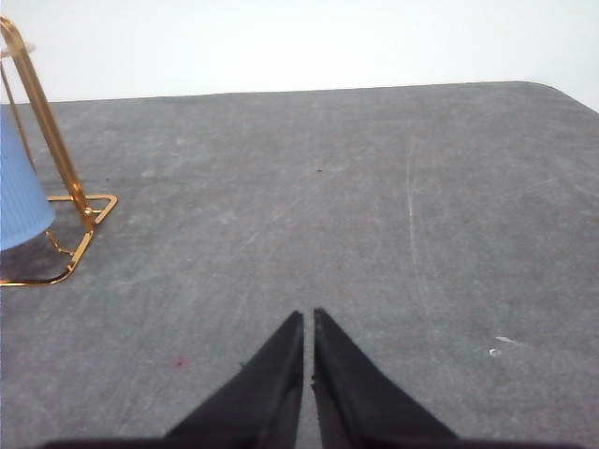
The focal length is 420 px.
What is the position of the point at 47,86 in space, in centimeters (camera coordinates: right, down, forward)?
(-41.8, -22.0, 68.2)

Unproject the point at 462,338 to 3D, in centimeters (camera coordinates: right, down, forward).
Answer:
(9.5, 7.0, 25.9)

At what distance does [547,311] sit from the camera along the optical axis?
27.5 cm

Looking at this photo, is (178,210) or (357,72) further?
(357,72)

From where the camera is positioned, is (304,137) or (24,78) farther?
(304,137)

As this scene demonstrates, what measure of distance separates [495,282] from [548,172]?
19.7 cm

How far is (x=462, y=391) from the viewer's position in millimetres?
230

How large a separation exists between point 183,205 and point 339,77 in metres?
0.389

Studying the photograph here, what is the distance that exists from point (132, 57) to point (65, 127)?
157 mm

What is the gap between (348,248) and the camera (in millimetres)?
338

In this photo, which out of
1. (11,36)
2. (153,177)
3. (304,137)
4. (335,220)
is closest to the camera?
(11,36)

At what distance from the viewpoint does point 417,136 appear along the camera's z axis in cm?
51.9

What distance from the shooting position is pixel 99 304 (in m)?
0.295

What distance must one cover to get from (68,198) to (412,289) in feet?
1.106

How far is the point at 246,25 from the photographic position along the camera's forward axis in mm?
634

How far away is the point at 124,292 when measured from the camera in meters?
0.304

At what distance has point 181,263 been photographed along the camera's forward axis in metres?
0.329

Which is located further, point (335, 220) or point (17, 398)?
point (335, 220)

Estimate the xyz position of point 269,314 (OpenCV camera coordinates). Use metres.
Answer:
(-0.026, 0.061, 0.281)

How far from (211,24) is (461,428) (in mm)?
620

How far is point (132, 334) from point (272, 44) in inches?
20.26

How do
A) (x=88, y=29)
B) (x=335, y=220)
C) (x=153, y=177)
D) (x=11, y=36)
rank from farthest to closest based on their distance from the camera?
1. (x=88, y=29)
2. (x=153, y=177)
3. (x=335, y=220)
4. (x=11, y=36)

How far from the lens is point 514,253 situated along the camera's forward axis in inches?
12.79
